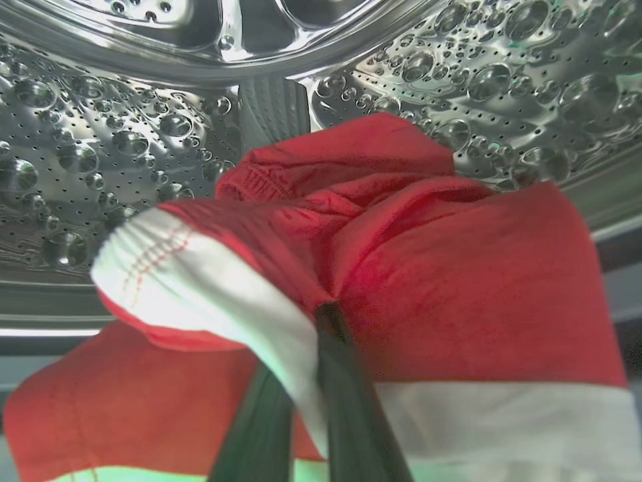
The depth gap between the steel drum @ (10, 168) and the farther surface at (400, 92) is 3.5 inches.
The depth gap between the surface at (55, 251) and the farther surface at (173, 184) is 2.1 inches.
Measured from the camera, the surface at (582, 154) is 9.3 inches away.
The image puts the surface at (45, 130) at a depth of 9.0 inches.
